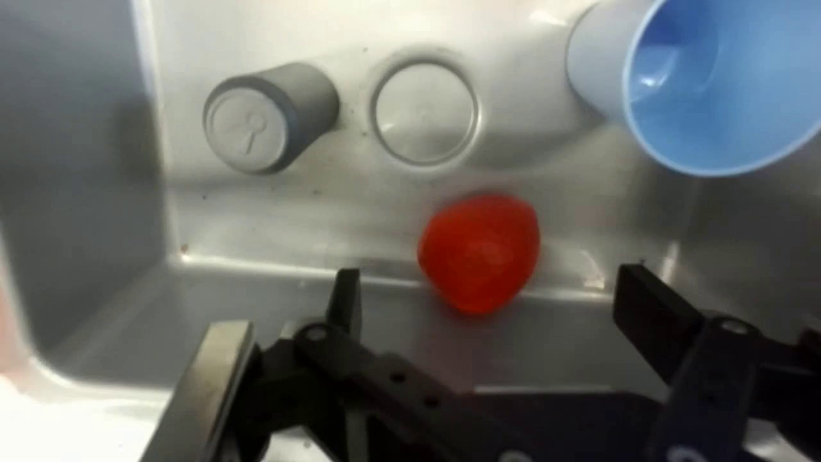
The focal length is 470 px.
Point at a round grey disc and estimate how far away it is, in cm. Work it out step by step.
Pixel: (424, 111)
Edge pixels: (395, 68), (453, 156)
Size in pixels = sqrt((453 - 395)**2 + (156 - 68)**2) = 105 px
Physical size ~ 4.0 cm
Depth = focal length * physical size / size in pixels = 470 * 4.0 / 105 = 17.9 cm
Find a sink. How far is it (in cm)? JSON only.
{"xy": [70, 160], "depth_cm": 15.2}
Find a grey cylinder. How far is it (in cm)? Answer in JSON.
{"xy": [276, 119], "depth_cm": 13.1}
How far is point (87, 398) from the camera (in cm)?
14.5
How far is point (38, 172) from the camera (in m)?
0.142
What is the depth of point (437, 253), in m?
0.182
